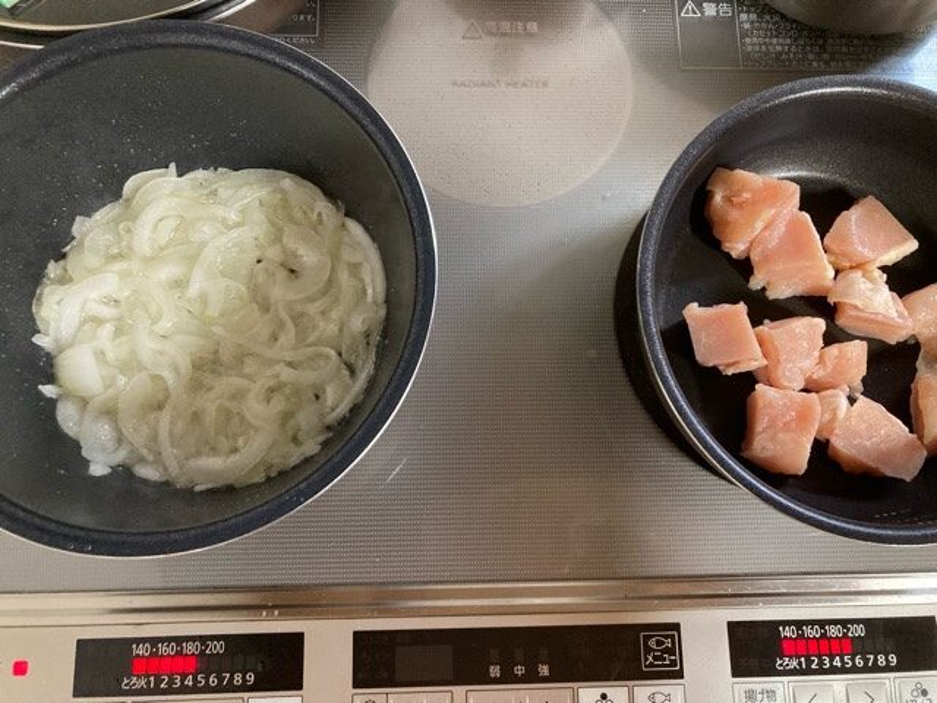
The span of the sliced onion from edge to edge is 17.9 cm.
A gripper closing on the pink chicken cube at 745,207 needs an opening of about 3.6 cm.
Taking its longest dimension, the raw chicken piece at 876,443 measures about 4.6 cm.
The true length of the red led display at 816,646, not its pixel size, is 3.4 cm.
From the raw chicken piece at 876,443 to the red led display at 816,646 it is 10.2 cm.
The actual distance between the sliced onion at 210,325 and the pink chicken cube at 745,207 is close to 27.4 cm.
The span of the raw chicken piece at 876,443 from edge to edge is 3.2 cm.
